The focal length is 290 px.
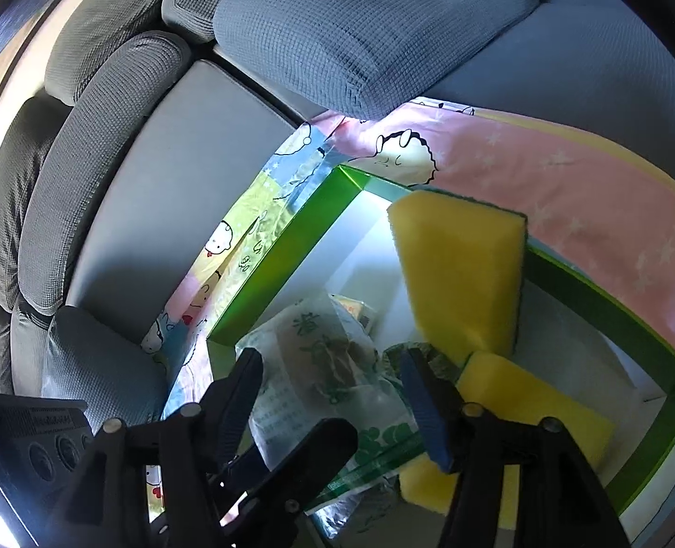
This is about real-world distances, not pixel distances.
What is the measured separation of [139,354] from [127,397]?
110 millimetres

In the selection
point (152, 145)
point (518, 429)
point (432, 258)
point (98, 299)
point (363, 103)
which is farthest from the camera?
point (98, 299)

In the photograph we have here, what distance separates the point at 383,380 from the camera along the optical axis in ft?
0.363

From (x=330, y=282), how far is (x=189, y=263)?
0.391 m

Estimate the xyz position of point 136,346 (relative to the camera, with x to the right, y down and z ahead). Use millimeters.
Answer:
(-450, 158, 508)

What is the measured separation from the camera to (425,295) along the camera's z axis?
133mm

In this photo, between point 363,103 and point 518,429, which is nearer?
point 518,429

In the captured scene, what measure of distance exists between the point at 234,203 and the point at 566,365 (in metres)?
0.535

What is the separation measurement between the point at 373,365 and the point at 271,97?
519mm

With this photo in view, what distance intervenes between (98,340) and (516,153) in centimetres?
73.1

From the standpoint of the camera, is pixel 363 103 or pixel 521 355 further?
pixel 363 103

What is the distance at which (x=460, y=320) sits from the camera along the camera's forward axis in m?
0.119

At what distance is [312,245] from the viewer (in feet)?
0.801

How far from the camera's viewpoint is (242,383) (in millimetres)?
91

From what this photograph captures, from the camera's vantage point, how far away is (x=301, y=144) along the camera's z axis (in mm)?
470

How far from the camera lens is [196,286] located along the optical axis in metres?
0.518

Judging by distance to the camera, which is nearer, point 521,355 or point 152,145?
point 521,355

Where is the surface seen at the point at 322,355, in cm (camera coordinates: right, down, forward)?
(-0.7, 3.6, 12.2)

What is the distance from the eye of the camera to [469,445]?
0.060 meters

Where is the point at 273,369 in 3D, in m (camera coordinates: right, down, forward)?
(-0.029, 0.043, 0.122)

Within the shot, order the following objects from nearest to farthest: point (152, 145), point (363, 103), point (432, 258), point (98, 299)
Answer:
point (432, 258), point (363, 103), point (152, 145), point (98, 299)

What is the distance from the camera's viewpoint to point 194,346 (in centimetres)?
43.6

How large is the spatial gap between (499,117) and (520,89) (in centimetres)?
6.8
